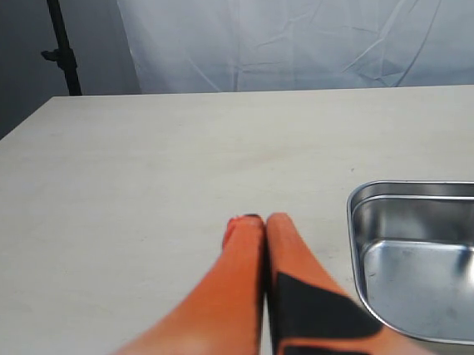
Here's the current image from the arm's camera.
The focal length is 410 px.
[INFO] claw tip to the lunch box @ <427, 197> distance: 28.2 cm
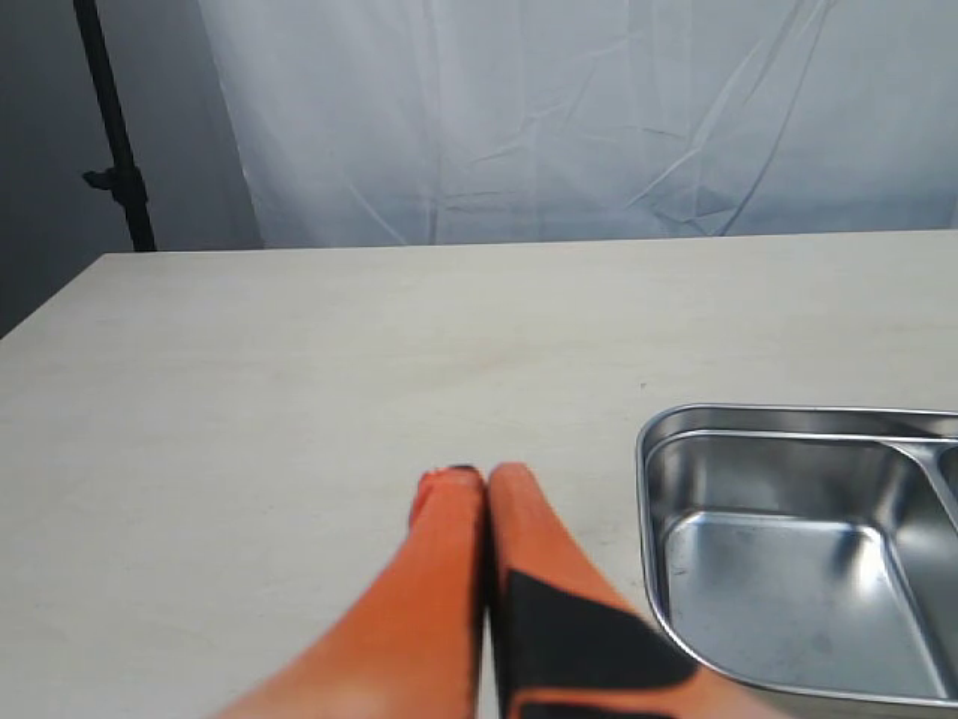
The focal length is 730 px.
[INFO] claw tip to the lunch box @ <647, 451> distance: 23.9 cm
